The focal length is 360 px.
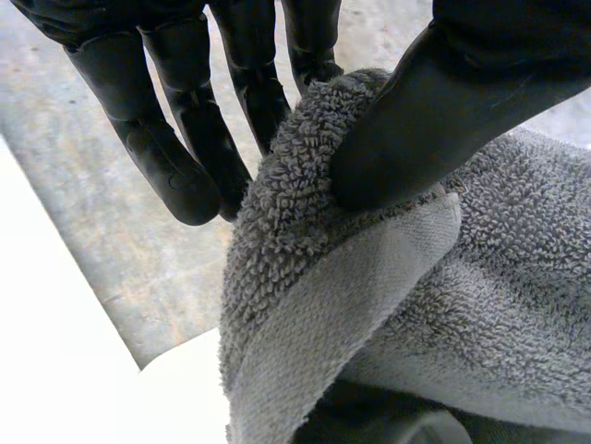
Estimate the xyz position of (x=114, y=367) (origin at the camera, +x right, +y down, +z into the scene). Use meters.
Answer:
(-0.305, 0.238, 0.601)

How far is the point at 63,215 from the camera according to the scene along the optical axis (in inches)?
24.78

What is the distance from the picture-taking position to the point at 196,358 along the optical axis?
60.7 centimetres

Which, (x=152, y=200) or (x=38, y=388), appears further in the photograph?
(x=152, y=200)

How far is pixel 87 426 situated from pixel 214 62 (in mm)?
596

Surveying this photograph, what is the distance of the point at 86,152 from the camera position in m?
0.622

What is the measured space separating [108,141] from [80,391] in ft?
1.309

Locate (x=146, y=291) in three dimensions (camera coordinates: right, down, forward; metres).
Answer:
(-0.279, 0.124, 0.673)

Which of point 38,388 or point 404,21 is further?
point 404,21

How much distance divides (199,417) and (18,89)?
1.923 ft

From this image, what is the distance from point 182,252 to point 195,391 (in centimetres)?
26.0

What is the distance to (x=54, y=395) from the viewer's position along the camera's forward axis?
1.497 ft

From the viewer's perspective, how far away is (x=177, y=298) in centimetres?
68.5

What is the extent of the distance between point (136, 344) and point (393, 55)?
2.403 ft

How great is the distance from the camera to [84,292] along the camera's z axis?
2.039 ft

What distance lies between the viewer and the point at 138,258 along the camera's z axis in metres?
0.662

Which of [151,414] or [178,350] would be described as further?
[178,350]

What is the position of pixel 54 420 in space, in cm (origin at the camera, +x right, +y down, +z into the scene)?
(-29.5, 23.8, 43.8)

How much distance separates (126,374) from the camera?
2.055ft

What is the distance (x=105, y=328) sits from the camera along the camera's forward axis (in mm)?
636

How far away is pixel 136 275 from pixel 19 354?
240 millimetres
